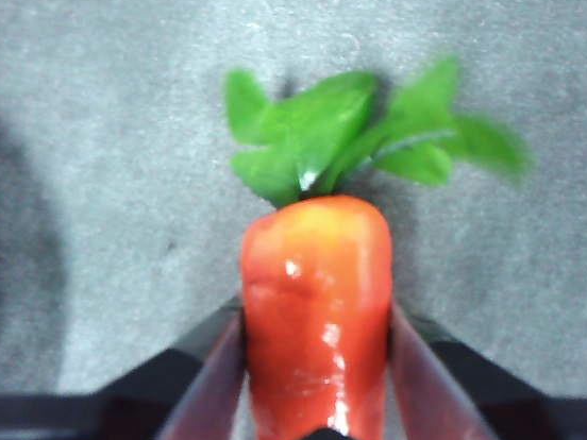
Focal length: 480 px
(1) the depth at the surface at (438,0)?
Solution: 15.9 centimetres from the camera.
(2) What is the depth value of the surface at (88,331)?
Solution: The depth is 15.7 centimetres.
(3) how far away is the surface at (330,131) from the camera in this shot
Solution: It's roughly 13.2 centimetres from the lens.
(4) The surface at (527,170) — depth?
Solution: The depth is 14.5 centimetres.
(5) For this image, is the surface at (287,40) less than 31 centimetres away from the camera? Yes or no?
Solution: Yes.
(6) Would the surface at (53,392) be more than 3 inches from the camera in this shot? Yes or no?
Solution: Yes.
